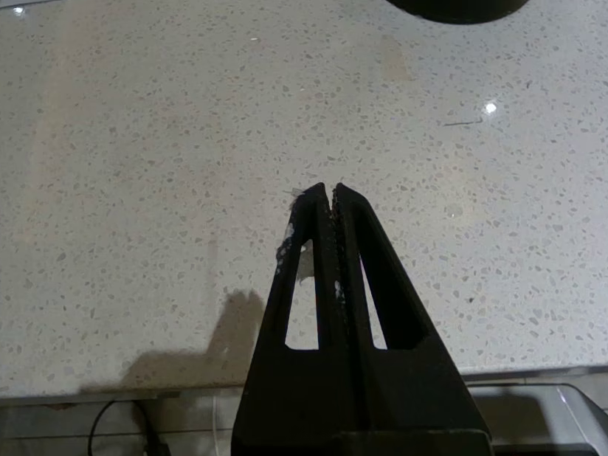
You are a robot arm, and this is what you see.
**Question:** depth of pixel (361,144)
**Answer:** Pixel (361,144) sits about 11.6 inches away.

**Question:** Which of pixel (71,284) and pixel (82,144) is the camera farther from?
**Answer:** Pixel (82,144) is the more distant one.

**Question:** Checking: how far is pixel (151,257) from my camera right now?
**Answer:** 10.3 inches, roughly.

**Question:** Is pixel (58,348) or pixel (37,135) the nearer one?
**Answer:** Pixel (58,348), it seems.

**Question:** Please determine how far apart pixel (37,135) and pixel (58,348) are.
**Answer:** 5.5 inches

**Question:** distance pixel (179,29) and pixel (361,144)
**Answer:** approx 6.2 inches

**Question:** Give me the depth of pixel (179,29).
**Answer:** I'd estimate 13.2 inches.

